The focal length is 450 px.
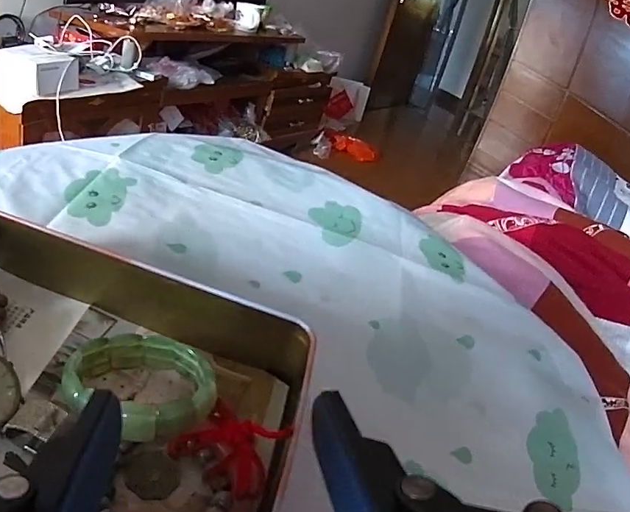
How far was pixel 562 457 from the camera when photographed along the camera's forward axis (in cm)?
23.2

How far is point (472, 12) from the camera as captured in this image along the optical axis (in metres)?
4.076

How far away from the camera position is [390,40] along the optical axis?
2865 mm

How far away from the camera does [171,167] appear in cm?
34.1

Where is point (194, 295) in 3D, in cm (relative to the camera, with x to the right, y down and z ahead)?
(-5.3, 1.7, 19.4)

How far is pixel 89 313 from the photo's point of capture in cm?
20.8

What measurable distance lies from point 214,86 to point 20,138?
2.175 feet

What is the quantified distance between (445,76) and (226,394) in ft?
16.365

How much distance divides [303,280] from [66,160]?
0.204 m

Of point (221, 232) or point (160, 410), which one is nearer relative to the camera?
point (160, 410)

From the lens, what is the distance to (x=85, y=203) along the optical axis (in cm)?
27.5

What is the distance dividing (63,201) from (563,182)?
1.162m

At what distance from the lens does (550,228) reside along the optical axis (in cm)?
69.5

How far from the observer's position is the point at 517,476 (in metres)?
0.215

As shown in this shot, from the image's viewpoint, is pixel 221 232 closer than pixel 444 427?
No

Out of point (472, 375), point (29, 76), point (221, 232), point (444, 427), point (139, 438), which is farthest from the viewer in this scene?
point (29, 76)

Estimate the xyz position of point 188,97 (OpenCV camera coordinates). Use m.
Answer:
(-0.370, -0.496, 1.297)

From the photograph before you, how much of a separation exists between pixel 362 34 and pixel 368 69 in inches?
12.74

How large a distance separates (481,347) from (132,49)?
1112 millimetres

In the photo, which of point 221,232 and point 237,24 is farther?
point 237,24

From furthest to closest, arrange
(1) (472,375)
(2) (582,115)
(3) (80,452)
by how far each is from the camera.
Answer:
(2) (582,115), (1) (472,375), (3) (80,452)

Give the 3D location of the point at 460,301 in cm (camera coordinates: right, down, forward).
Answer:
(11.0, 3.2, 32.6)

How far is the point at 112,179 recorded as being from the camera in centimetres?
30.3
